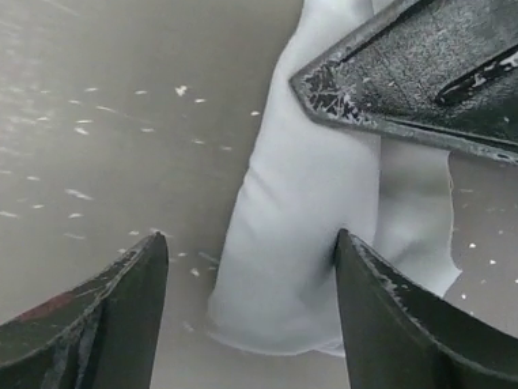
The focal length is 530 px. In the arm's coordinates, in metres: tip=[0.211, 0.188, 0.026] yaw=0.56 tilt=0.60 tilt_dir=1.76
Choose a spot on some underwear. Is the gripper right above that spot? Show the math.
Underwear: at (298, 212)
Where the gripper would land: (250, 246)
Gap right in the image ≈ 0.011 m
Gap up in the image ≈ 0.011 m
Image right, in the arm's axes = (cos(yaw), sin(yaw)) = (cos(0.56), sin(0.56)) = (0.847, 0.531)
Image up, in the arm's axes = (-sin(yaw), cos(yaw)) = (-0.531, 0.847)
Move = gap right × image right + gap up × image up = 0.011 × (0.847, 0.531) + 0.011 × (-0.531, 0.847) = (0.003, 0.015) m
Target = tip + move = (0.211, 0.188) + (0.003, 0.015) = (0.214, 0.203) m
Distance to move = √(0.003² + 0.015²) = 0.015 m
Lined up (within 0.02 m)? 0.015 < 0.02, so yes
